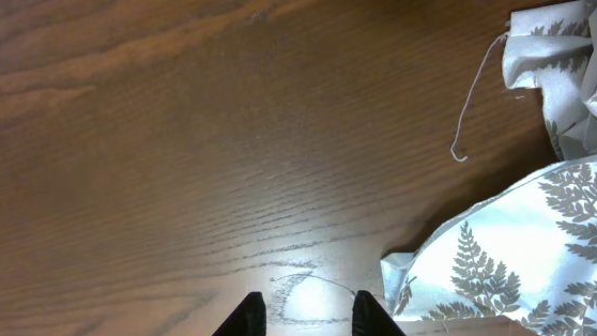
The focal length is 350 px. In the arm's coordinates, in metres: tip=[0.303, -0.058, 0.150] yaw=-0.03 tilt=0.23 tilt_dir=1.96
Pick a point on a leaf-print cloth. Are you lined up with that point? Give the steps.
Leaf-print cloth: pixel (539, 258)
Going straight down, the gripper lands at: (331, 190)
Error right in the image: about 0.136 m
Error up in the image: about -0.035 m
Image right, in the arm's axes = (cos(yaw), sin(yaw)) = (cos(-0.03), sin(-0.03)) = (1.000, -0.030)
Image up, in the arm's axes = (-sin(yaw), cos(yaw)) = (0.030, 1.000)
Move = error right * image right + error up * image up = 0.136 * (1.000, -0.030) + (-0.035) * (0.030, 1.000) = (0.135, -0.039) m
Goal = tip + move = (0.303, -0.058) + (0.135, -0.039) = (0.438, -0.097) m
Length of the move = sqrt(0.135^2 + (-0.039)^2) = 0.141 m
Lined up (within 0.02 m)? 0.141 >= 0.02, so no
